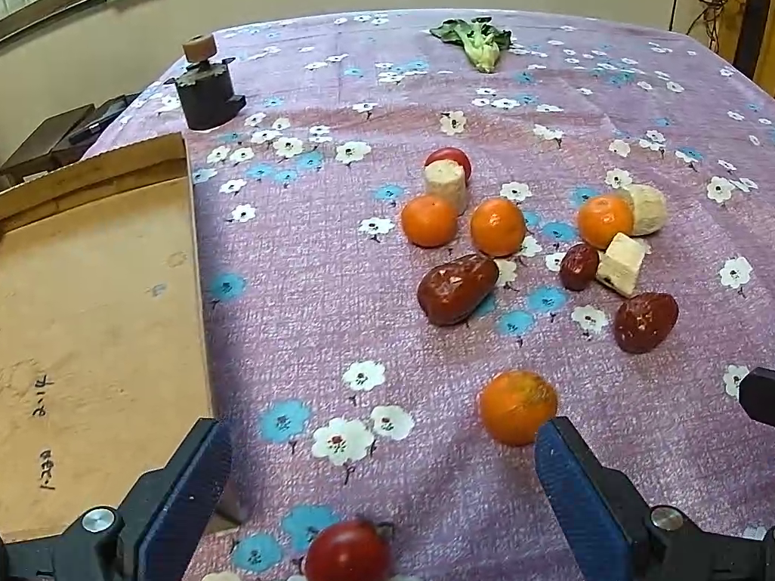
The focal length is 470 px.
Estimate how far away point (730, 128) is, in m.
0.40
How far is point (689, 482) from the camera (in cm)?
16.7
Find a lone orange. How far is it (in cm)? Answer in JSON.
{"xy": [517, 406], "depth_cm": 18.0}
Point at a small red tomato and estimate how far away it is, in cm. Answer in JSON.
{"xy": [347, 560], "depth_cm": 14.1}
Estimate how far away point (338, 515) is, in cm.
17.7
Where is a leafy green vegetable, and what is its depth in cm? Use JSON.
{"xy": [477, 38], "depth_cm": 49.9}
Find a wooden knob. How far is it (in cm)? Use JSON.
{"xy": [200, 49], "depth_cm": 38.7}
